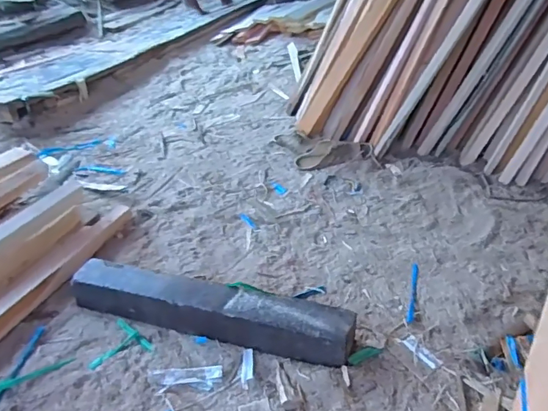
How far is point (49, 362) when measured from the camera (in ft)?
3.404

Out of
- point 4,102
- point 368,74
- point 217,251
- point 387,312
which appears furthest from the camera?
point 4,102

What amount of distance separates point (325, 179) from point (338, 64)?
0.450 m

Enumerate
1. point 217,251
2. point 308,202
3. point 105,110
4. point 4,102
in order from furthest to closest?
point 105,110 > point 4,102 > point 308,202 > point 217,251

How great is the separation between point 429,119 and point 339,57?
39.2cm

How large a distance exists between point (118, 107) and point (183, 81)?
39.5 centimetres

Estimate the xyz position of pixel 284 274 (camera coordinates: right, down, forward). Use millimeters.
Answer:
(27, 182, 1263)

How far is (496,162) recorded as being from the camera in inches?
61.47

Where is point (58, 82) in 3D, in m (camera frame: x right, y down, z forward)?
(-1.060, -0.607, 2.332)

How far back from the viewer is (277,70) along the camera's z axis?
8.528ft

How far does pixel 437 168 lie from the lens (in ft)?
5.186

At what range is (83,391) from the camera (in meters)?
0.973

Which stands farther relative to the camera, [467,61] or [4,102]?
[4,102]

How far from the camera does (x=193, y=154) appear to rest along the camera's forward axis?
1.936 m

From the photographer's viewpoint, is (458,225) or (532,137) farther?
(532,137)

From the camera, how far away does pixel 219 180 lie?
1.735 meters

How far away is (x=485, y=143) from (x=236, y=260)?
0.904 meters

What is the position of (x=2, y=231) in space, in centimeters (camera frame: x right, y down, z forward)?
(-72.7, 6.9, 127.5)

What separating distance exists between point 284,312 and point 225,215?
600 millimetres

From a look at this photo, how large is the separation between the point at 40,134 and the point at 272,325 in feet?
5.659

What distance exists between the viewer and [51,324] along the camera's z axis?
1.128m

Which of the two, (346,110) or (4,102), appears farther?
(4,102)

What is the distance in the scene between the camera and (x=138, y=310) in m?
1.129
